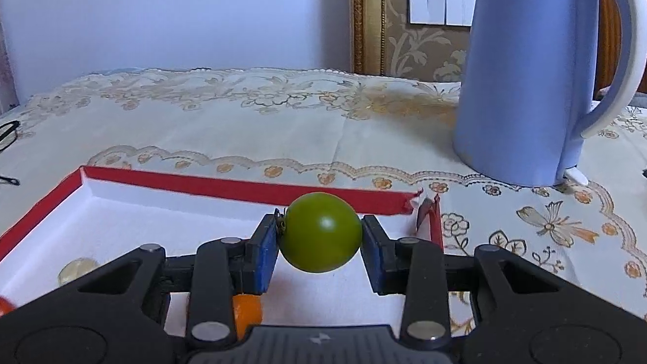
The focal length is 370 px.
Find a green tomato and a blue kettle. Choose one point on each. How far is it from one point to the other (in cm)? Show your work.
Green tomato: pixel (322, 237), depth ≈ 12.4 cm
Blue kettle: pixel (526, 113), depth ≈ 29.0 cm
Difference in the image plane ≈ 19.2 cm
Depth difference = 29.0 - 12.4 = 16.6 cm
Distance = √(difference in the image plane² + depth difference²) = √(19.2² + 16.6²) = 25.4 cm
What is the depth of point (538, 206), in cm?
28.4
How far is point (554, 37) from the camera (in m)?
0.258
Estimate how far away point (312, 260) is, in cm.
12.5
